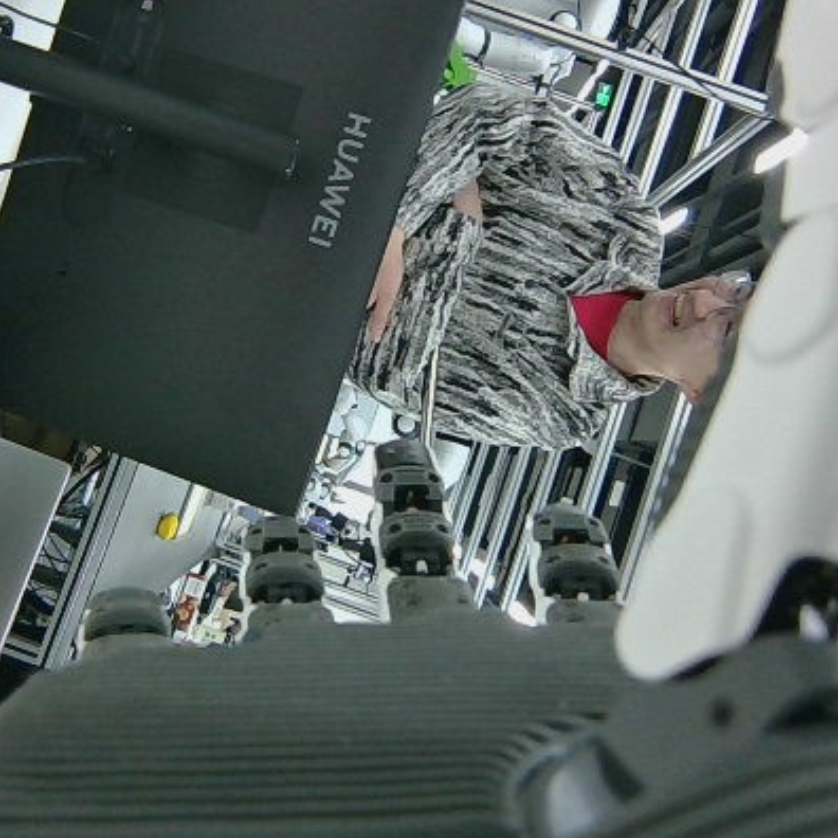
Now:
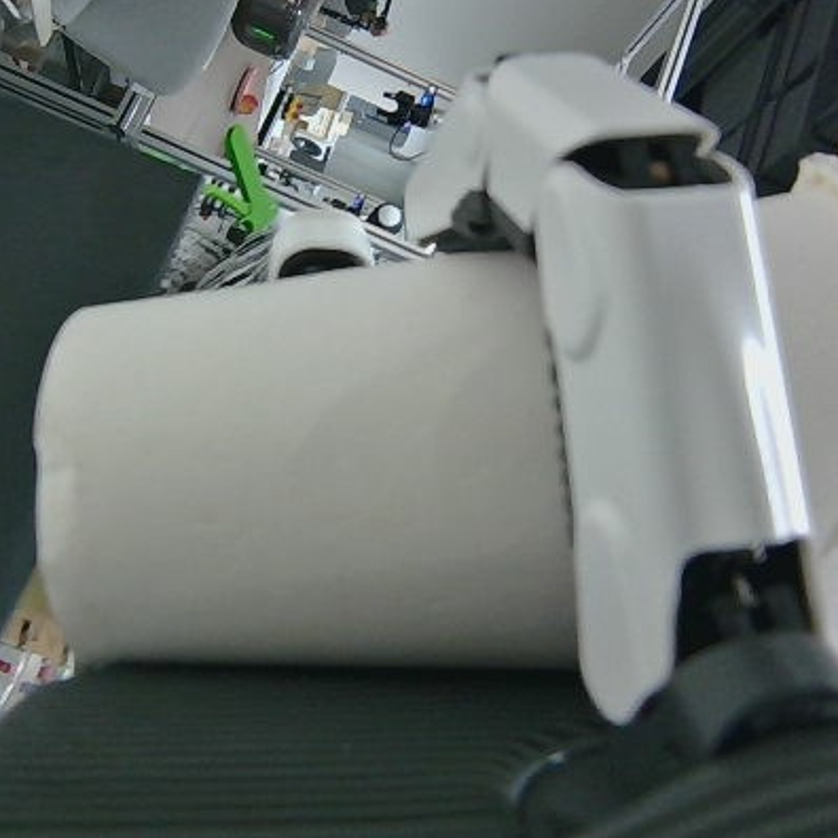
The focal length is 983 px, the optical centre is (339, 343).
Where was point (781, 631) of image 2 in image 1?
on the gripper
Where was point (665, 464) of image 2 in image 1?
moved
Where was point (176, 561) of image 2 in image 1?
out of view
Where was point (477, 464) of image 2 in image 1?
out of view
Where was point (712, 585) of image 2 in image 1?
on the gripper
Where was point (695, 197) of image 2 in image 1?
moved
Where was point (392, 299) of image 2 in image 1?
out of view
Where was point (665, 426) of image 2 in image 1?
moved
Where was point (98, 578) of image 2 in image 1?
out of view
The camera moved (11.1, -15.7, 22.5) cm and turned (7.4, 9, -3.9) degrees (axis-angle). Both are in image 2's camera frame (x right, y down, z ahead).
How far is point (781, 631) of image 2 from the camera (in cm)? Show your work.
Match in image 1: it moves with the camera, so can't triangulate
Estimated depth ≈ 7.8 cm
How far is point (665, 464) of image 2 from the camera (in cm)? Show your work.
Match in image 1: it moved, so can't triangulate
Estimated depth ≈ 8.0 cm
